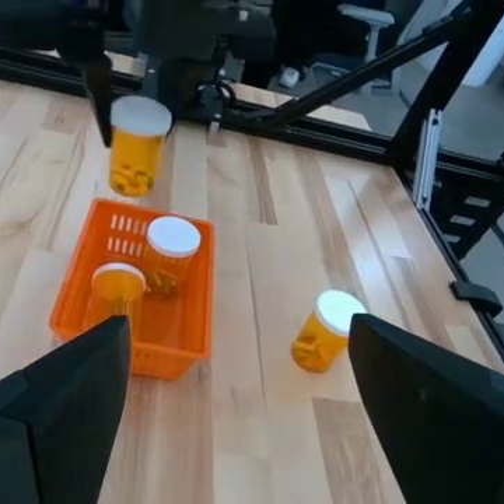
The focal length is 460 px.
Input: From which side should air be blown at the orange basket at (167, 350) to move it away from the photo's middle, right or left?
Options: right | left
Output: right
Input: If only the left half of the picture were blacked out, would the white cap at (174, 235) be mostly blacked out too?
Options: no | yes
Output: yes
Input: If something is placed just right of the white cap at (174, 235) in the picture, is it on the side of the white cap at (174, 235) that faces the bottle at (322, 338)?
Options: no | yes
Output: yes
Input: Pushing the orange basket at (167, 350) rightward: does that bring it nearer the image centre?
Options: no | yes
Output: yes
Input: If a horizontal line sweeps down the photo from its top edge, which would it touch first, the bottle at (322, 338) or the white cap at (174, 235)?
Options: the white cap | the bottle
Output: the white cap
